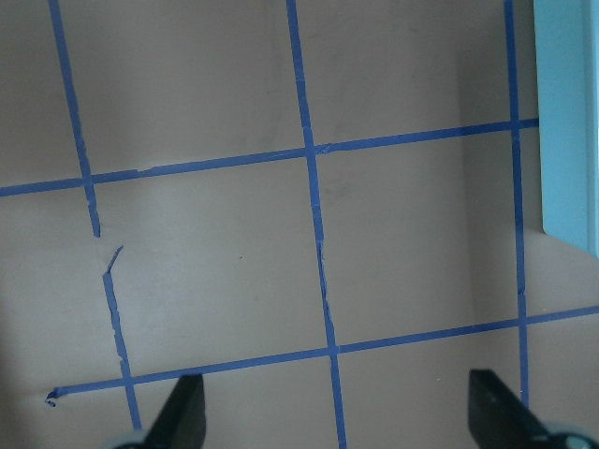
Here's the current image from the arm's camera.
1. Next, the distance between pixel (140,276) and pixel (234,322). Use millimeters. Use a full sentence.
The distance from pixel (140,276) to pixel (234,322) is 120 mm.
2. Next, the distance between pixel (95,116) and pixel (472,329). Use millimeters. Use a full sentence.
The distance from pixel (95,116) to pixel (472,329) is 503 mm.
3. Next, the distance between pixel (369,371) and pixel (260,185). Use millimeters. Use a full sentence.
The distance from pixel (369,371) to pixel (260,185) is 265 mm.
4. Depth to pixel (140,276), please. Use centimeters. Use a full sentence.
From where the picture was taken, pixel (140,276) is about 49.6 cm away.
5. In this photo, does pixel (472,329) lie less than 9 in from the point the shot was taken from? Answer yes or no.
No.
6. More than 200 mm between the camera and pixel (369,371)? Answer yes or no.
Yes.
